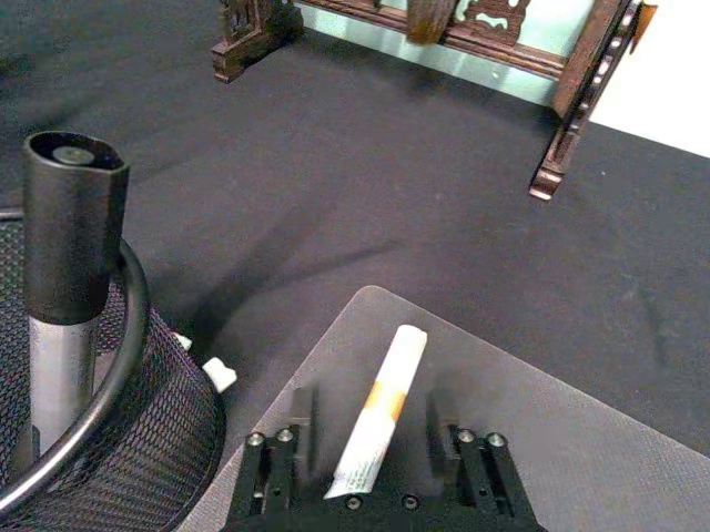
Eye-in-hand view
Guess how far pixel <240, 397> is from the lens. [m]
=> about 0.192 metres
how far between pixel <102, 262> and pixel <240, 397>
[m]
=> about 0.105 metres
Pixel <673, 238> and pixel <102, 262>: which is further from the camera?
=> pixel <673, 238>
What is the distance between the camera and pixel <432, 58>? [m]
=> about 0.349 metres
